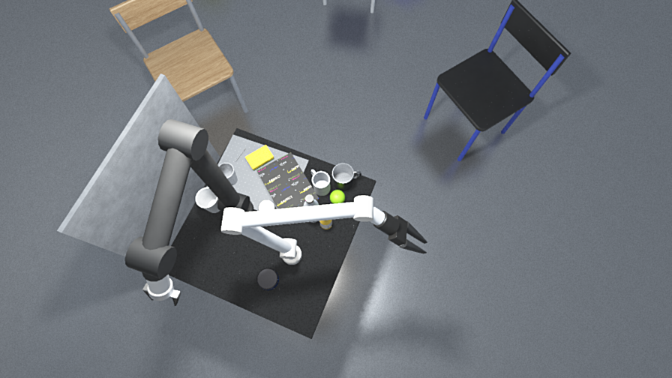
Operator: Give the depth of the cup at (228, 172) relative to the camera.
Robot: 1.78 m
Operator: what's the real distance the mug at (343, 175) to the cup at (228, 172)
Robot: 0.50 m
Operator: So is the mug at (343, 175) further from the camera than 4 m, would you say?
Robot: no
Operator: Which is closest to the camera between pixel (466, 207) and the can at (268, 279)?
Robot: the can at (268, 279)
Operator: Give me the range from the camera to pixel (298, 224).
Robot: 1.73 m
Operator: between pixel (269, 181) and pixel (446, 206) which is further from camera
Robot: pixel (446, 206)
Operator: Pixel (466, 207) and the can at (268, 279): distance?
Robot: 1.54 m
